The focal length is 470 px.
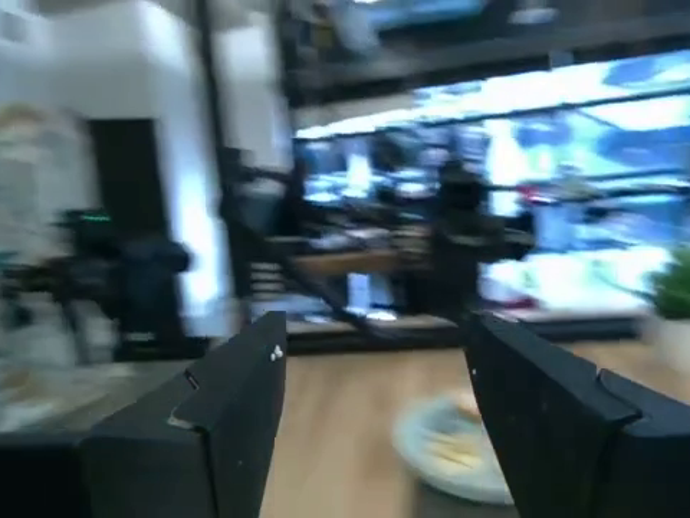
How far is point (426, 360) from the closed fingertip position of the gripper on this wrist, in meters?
0.631

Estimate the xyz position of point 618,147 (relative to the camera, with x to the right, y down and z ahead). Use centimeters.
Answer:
(218.0, -88.7, 371.0)

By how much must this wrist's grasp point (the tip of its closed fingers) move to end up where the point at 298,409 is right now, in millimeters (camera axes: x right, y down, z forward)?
(-70, 176, 496)

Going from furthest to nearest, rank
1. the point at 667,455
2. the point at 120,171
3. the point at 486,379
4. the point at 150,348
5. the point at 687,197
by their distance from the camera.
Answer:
1. the point at 687,197
2. the point at 120,171
3. the point at 150,348
4. the point at 486,379
5. the point at 667,455

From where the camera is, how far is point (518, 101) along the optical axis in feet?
12.551

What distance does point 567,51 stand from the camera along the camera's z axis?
3720 millimetres

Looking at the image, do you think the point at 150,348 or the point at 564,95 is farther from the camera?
the point at 564,95

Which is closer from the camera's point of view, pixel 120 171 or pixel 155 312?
pixel 155 312

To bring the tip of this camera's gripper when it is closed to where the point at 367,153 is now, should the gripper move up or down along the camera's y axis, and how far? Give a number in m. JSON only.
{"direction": "up", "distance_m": 0.794}

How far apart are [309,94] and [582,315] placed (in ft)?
11.373

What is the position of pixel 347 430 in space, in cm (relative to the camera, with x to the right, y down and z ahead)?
(0.2, 19.7, 53.7)

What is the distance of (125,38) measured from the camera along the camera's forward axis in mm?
2938

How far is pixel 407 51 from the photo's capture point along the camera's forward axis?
12.630 feet

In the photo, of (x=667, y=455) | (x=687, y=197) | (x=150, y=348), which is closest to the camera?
(x=667, y=455)

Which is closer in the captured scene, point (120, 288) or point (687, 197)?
point (120, 288)

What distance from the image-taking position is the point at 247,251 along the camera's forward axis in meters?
0.789

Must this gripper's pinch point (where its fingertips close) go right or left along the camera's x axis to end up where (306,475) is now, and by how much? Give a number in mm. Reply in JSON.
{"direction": "left", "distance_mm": 47}

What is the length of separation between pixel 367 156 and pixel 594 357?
9.613 feet

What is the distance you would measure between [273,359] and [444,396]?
500 millimetres

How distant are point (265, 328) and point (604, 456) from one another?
6.1 centimetres

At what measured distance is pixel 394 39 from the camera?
3847 mm

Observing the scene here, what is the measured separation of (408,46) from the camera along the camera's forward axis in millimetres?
3846

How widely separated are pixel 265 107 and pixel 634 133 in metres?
2.902

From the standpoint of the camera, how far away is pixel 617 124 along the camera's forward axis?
369.6 cm

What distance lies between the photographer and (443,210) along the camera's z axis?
24.80 inches

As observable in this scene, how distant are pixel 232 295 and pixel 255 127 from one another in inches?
114.79

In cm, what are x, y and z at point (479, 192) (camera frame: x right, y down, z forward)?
(17.3, -8.6, 60.3)
